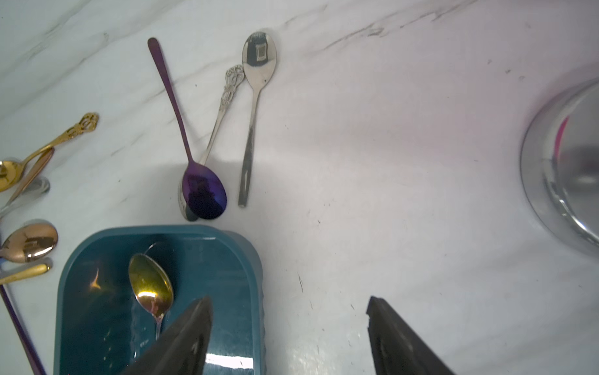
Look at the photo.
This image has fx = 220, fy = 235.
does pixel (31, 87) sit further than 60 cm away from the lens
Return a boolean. False
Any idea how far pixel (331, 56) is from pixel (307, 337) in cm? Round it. 26 cm
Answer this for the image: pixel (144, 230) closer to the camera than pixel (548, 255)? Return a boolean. True
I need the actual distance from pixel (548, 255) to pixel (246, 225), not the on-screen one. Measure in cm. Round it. 27 cm
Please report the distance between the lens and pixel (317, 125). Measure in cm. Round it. 23 cm
